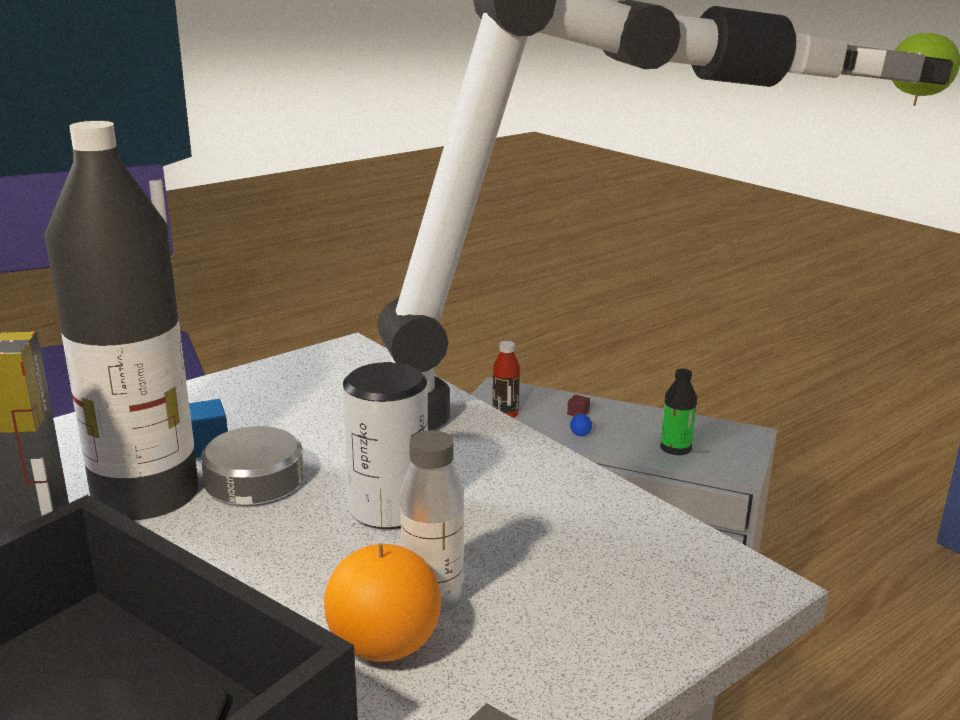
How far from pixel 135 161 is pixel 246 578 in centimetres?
527.2

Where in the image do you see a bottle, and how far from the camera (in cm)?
(121, 333), 74.8 cm

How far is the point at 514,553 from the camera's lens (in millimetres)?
777

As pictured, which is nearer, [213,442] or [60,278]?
[60,278]

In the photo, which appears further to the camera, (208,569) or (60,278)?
(60,278)

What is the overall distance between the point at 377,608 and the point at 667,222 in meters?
4.406

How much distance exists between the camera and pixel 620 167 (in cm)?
588.2

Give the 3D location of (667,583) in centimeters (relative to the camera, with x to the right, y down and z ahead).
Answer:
(14.0, 16.7, 74.4)

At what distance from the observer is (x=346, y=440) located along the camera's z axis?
0.791m

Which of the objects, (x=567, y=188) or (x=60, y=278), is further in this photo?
(x=567, y=188)

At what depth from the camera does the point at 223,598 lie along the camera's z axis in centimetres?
61.5

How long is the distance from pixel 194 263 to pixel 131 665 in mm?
3733

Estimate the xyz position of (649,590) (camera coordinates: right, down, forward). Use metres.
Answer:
(0.125, 0.170, 0.736)

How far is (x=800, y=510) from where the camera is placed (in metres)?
2.510

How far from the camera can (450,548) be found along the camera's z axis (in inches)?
27.21

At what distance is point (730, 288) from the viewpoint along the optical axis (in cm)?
399.7

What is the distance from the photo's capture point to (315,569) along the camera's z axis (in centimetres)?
75.5

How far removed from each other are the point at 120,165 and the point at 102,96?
4.978m
